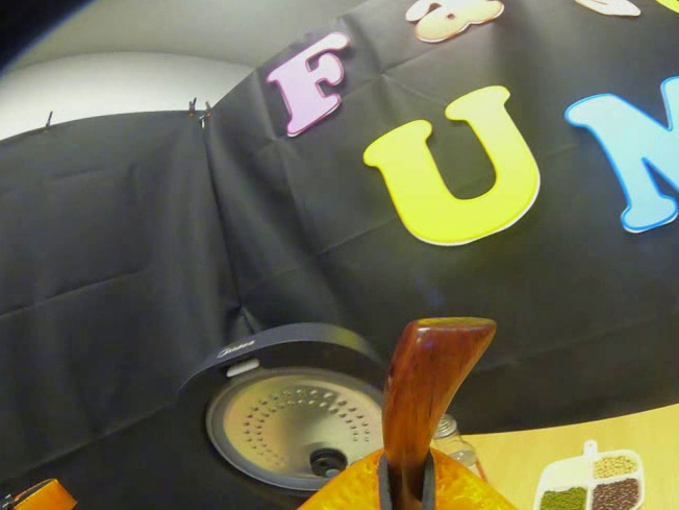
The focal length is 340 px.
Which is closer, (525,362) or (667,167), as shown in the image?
(667,167)

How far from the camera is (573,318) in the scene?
50.7cm

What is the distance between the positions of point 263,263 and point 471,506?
0.926 meters

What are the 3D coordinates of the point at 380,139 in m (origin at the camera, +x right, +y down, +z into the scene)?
(0.078, -0.293, 0.696)

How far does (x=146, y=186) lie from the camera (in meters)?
1.010

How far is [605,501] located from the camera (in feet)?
0.671

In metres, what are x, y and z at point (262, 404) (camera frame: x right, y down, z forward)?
(-0.075, 0.146, 0.266)

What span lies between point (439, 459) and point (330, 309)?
0.731m

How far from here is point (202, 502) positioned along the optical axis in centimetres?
60.0

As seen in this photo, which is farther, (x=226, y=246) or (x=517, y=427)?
(x=226, y=246)

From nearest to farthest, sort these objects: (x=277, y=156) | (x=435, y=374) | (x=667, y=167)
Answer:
(x=435, y=374) < (x=667, y=167) < (x=277, y=156)

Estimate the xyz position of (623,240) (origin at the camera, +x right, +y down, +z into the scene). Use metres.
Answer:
(0.502, -0.057, 0.442)

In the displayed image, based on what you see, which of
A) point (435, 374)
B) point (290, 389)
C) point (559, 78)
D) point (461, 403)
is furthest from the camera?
point (461, 403)

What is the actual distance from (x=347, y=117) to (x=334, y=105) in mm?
62

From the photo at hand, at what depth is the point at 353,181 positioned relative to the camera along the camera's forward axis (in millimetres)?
769

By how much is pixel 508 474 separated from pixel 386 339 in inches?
17.03

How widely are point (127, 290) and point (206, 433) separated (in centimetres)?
80.1

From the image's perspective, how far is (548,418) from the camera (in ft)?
1.728

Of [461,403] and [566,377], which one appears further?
[461,403]

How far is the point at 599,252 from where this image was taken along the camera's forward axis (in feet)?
1.557

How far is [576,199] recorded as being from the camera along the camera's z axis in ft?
1.627

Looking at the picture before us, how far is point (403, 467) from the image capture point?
0.316ft

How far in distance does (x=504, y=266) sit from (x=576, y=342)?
0.749ft
